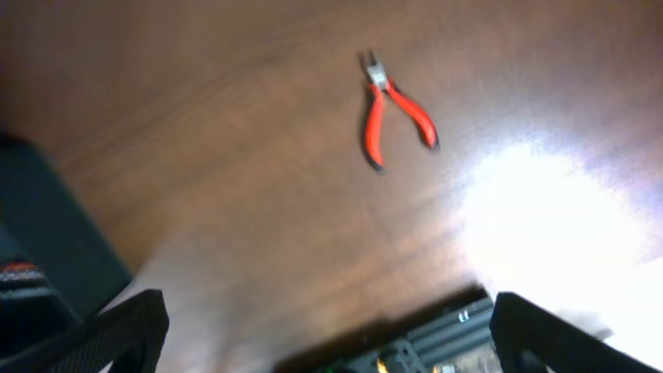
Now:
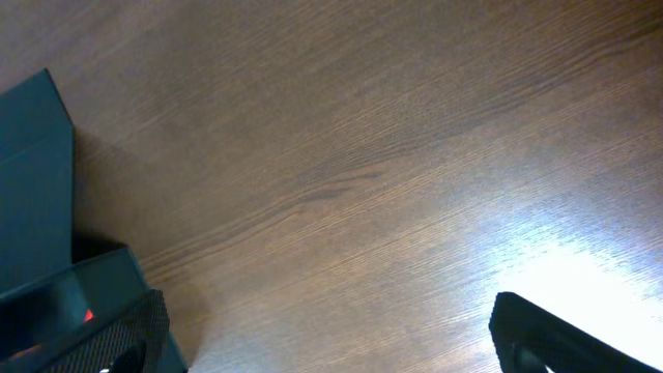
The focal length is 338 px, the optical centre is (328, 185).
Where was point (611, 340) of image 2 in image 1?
[579, 203]
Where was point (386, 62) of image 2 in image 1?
out of view
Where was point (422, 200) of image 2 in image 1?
[382, 58]
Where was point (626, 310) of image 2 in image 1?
[596, 170]
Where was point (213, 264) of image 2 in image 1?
[141, 156]
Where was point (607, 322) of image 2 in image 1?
[577, 185]
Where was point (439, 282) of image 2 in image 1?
[404, 155]
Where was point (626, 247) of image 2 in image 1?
[603, 100]
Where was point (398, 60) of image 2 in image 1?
out of view
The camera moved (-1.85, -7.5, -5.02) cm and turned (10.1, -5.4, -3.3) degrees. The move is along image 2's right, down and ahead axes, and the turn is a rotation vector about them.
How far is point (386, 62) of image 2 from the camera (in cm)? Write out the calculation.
Same point in image 1: out of view, so can't triangulate
Depth by eye ~ 36.4 cm
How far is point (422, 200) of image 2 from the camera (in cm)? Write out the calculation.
Same point in image 1: (382, 58)
Lens distortion: small
Without the rotation = (382, 58) rotated by (-10.1, 5.4, 3.3) degrees = (417, 125)
Disparity in y = 125 - 200 = -75 px
Pixels from centre = 125 - 185 = -60 px
Depth = (focal length * move down - pixels from centre * move ahead) / disparity = (338 * (-7.5) - (-60) * (-5.02)) / (-75) = (-2535 - 301.2) / (-75) = -2836.2 / (-75) = 37.8 cm
